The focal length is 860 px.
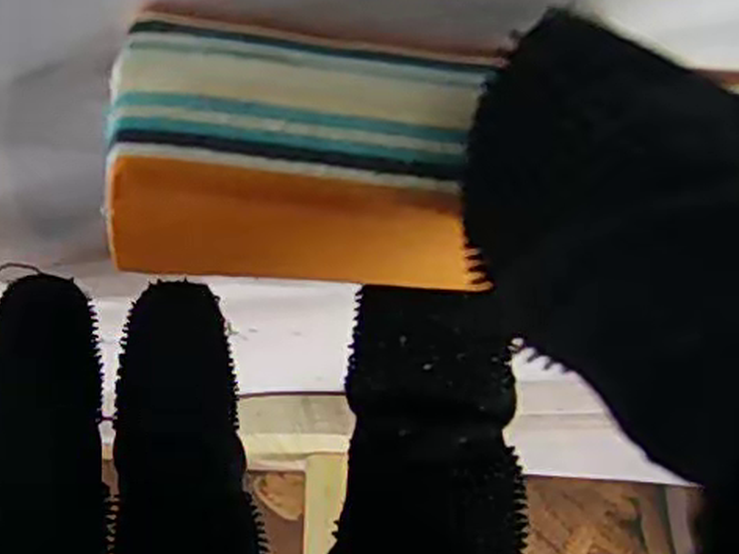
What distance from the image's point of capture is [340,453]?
274mm

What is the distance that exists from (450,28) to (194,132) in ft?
0.08

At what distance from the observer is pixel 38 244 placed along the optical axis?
13.2 centimetres

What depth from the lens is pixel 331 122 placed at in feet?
0.28

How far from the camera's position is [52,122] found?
9.5cm

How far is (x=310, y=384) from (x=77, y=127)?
14.3 centimetres

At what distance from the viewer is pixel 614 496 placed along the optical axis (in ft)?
1.79

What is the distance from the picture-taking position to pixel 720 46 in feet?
0.29

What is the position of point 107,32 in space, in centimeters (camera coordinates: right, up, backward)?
(-2.5, 2.4, -8.0)

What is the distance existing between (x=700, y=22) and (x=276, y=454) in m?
0.21

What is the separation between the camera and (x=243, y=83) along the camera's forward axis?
83 millimetres

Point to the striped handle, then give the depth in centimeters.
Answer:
(295,171), 8.6 centimeters

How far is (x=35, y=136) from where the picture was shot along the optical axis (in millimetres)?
98

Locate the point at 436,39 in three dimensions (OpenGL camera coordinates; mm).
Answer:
(6, 23, -87)
